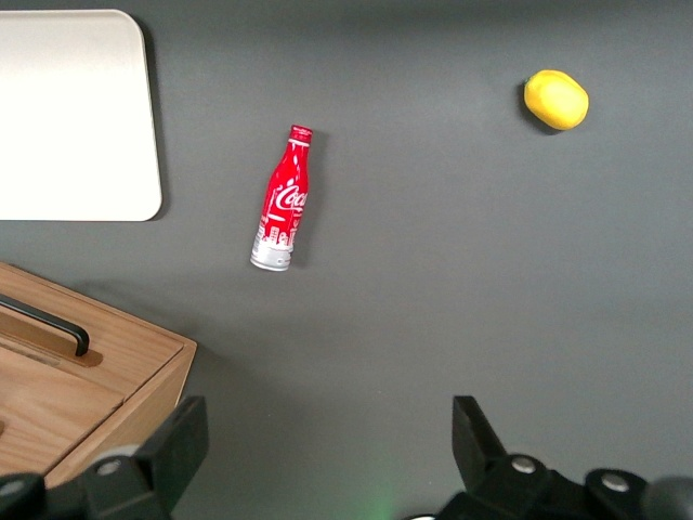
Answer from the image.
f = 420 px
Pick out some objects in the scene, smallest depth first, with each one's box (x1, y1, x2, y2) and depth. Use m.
wooden drawer box: [0, 263, 196, 486]; 0.422 m
yellow lemon: [524, 69, 589, 130]; 0.487 m
red coca-cola bottle: [250, 126, 313, 271]; 0.521 m
white tray: [0, 10, 161, 221]; 0.565 m

